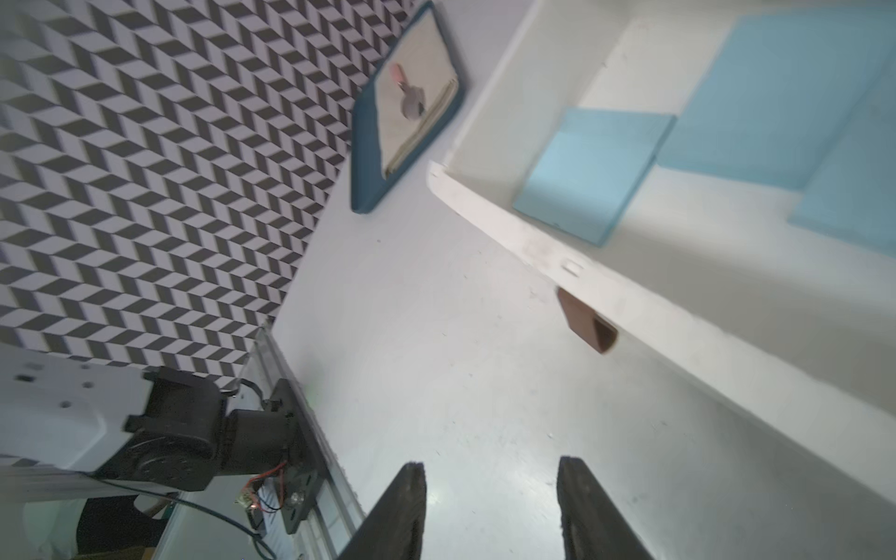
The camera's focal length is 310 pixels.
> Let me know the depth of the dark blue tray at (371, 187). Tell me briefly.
43.0 cm from the camera.
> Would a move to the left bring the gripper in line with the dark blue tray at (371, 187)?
Yes.
